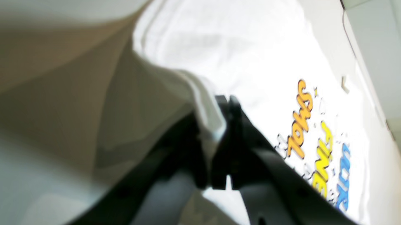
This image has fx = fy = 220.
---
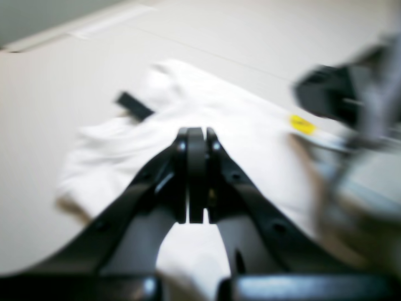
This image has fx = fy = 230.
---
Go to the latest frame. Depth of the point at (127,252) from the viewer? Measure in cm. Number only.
6.2
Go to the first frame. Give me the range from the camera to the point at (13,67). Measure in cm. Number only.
14.4
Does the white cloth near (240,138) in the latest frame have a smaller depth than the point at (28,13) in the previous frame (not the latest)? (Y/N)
N.
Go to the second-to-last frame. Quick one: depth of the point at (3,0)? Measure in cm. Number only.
14.3
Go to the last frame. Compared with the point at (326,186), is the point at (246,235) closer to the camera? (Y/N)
Y.
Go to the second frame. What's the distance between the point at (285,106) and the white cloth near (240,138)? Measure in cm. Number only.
7.3
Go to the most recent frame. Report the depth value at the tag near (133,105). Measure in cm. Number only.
29.0
